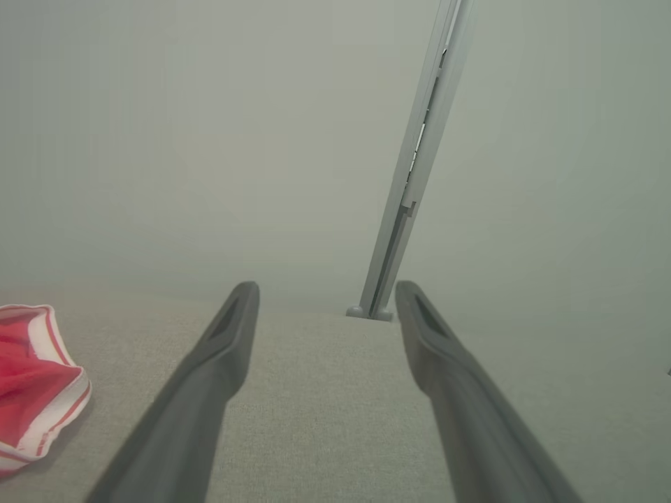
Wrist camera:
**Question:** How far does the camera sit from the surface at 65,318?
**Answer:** Close to 35 cm.

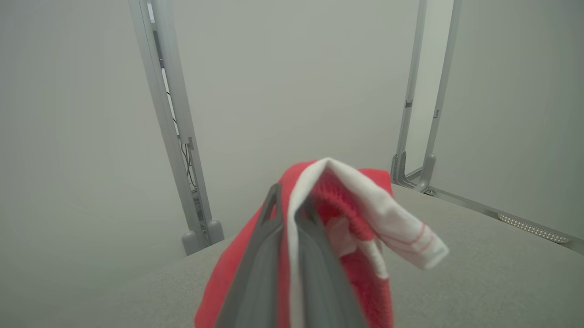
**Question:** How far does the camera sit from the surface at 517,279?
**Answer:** Close to 30 cm.

